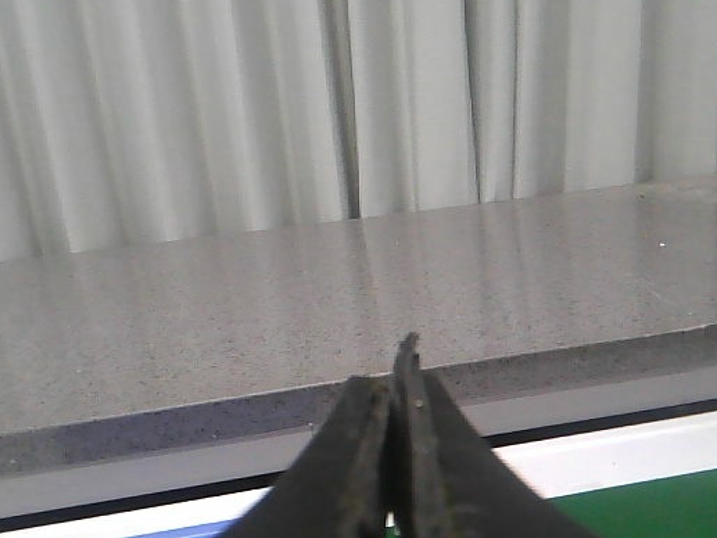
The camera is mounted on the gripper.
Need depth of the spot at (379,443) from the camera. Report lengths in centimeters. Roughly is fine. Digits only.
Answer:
10
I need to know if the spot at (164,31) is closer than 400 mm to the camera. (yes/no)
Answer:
no
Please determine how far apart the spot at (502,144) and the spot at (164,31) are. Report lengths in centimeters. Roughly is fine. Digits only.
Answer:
60
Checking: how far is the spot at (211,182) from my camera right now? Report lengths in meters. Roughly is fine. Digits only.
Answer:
1.21
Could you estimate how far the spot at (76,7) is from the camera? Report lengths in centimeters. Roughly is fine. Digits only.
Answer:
110
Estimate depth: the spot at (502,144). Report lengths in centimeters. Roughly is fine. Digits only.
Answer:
121
